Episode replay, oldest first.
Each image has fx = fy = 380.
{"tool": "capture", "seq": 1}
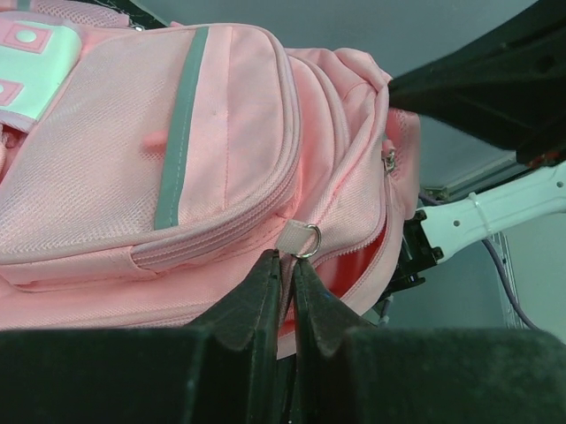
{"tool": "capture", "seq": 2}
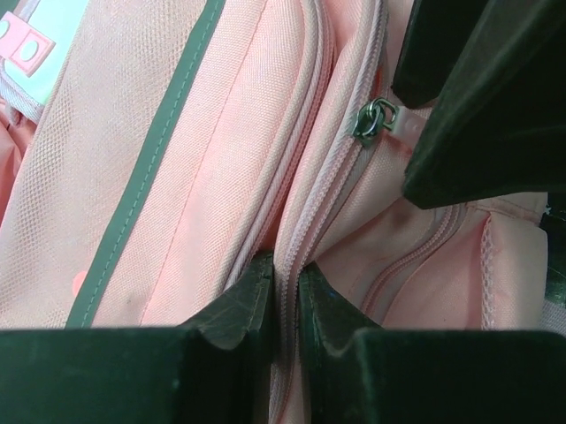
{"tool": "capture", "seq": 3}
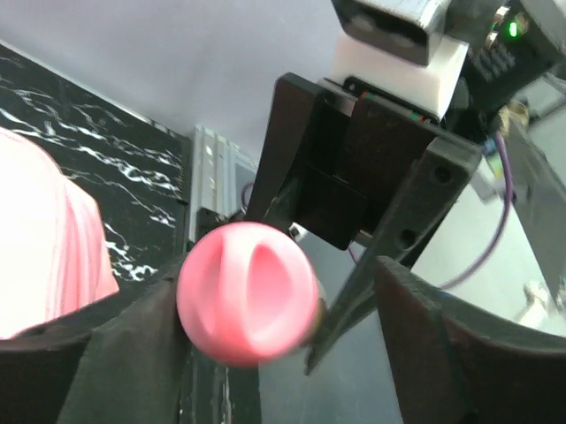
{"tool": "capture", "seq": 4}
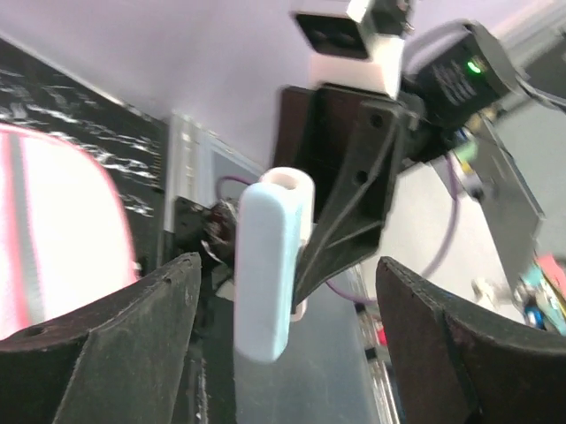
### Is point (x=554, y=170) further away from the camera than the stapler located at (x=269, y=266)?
Yes

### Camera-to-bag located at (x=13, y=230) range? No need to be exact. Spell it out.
Twenty-one centimetres

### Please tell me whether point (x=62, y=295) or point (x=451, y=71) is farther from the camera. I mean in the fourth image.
Point (x=451, y=71)

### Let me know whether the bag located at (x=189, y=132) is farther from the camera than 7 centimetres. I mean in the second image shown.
Yes

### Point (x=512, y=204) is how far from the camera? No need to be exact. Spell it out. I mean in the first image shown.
Forty-one centimetres

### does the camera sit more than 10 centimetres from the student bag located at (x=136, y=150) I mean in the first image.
Yes

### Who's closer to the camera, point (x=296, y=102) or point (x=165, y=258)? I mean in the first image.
Point (x=165, y=258)

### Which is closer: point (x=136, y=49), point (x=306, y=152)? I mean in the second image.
Point (x=306, y=152)

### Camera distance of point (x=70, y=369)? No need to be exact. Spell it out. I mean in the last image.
Six centimetres

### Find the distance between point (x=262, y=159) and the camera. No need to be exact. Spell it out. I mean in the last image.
Eighty-four centimetres

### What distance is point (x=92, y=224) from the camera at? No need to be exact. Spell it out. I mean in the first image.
Sixteen centimetres

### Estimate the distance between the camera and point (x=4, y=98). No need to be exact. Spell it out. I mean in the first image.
Twenty-five centimetres

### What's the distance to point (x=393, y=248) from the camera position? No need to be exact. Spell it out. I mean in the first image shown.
Seventeen centimetres

